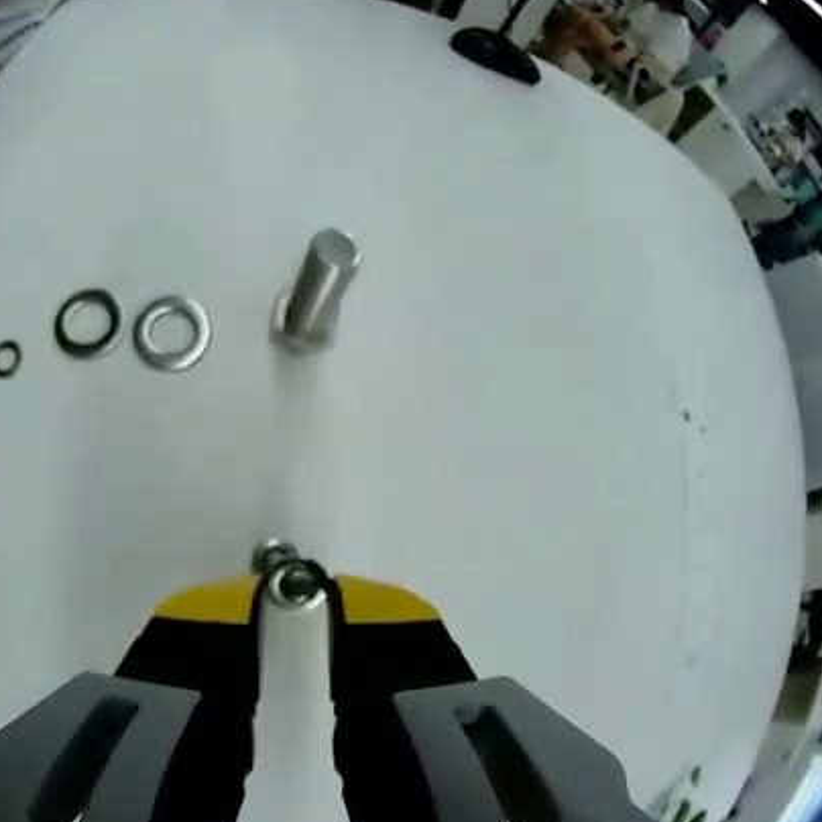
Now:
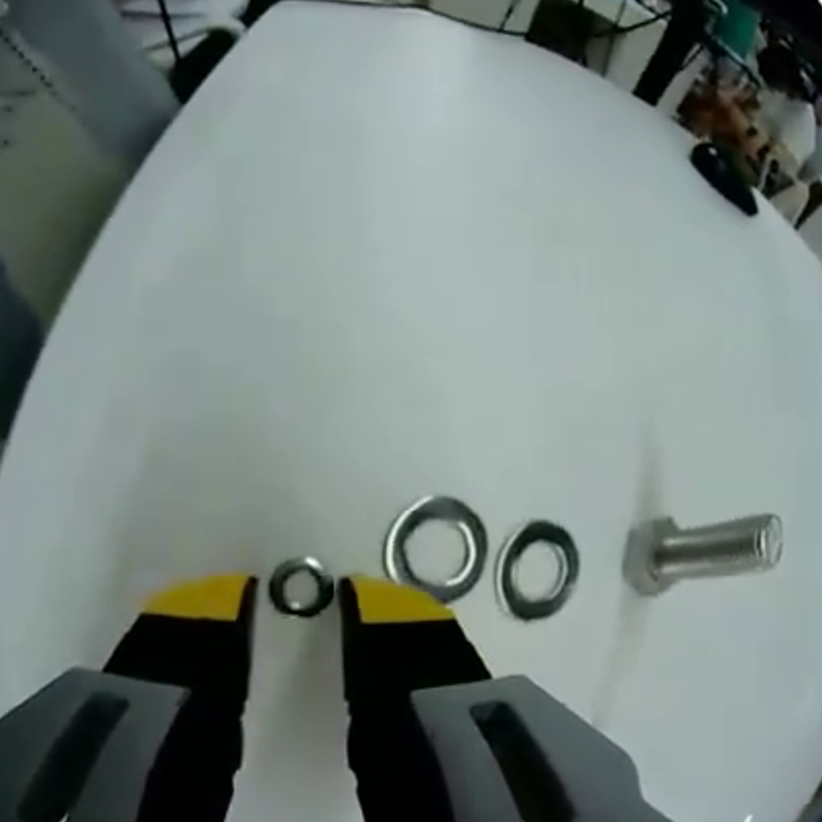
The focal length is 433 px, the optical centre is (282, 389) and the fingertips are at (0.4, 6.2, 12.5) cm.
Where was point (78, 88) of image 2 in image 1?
out of view
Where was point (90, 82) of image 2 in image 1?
out of view
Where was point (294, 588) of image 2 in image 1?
[1, 358]
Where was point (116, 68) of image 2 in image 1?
out of view
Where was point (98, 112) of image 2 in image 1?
out of view
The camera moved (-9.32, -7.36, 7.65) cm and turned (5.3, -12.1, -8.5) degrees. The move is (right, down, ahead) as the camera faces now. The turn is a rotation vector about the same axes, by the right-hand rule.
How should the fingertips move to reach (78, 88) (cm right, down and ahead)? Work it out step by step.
Match in image 1: out of view, so can't triangulate
Depth ≈ 15.6 cm
Right of the camera ≈ -10.0 cm
Down from the camera ≈ -14.7 cm
From the fingertips = (right, down, depth) - fingertips = (-10.0, -14.7, 15.6) - (0.4, 6.2, 12.5) = (-10.4, -20.9, 3.1) cm
Is that point where the fingertips would close? no
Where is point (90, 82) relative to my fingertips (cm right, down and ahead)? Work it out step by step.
Match in image 1: out of view, so can't triangulate
Depth ≈ 15.9 cm
Right of the camera ≈ -9.5 cm
Down from the camera ≈ -15.3 cm
From the fingertips = (right, down, depth) - fingertips = (-9.5, -15.3, 15.9) - (0.4, 6.2, 12.5) = (-9.9, -21.5, 3.4) cm
Is that point where the fingertips would close? no
